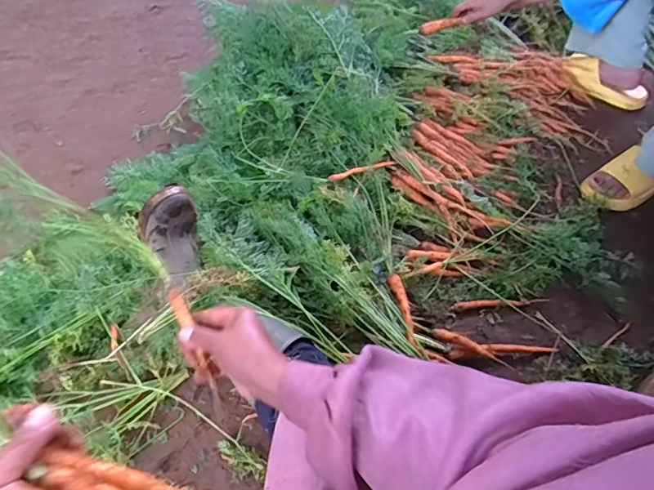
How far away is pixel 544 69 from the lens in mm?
1265

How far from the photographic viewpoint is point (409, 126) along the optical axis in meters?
1.05

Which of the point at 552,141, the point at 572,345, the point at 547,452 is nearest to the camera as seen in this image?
the point at 547,452

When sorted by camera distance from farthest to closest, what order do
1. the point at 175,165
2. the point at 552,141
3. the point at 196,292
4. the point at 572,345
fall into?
the point at 552,141
the point at 175,165
the point at 572,345
the point at 196,292

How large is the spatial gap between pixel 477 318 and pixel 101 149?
0.96 m

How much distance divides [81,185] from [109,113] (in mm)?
260

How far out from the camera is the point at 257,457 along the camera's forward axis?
29.16 inches

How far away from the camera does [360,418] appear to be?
41.7cm

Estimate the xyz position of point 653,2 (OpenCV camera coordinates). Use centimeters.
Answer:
(77.4, -57.5, 113.5)

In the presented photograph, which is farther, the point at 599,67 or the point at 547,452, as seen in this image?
the point at 599,67

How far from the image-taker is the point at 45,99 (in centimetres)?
127.0

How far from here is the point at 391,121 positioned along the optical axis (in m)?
0.97

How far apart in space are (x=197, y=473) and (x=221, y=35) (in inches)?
34.94

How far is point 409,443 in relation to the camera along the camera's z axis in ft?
1.31

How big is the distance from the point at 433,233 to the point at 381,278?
0.18 metres

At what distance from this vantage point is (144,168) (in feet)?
3.48

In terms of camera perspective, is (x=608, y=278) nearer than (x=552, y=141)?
Yes

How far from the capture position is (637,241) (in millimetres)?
1045

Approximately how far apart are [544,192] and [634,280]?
25.7 centimetres

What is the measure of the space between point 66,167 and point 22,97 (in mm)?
308

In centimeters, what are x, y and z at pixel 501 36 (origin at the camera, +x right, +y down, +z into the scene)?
(48.9, -58.5, 134.1)

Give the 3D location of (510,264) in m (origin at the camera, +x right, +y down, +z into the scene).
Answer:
(0.360, 0.038, 0.939)

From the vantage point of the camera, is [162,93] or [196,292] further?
[162,93]
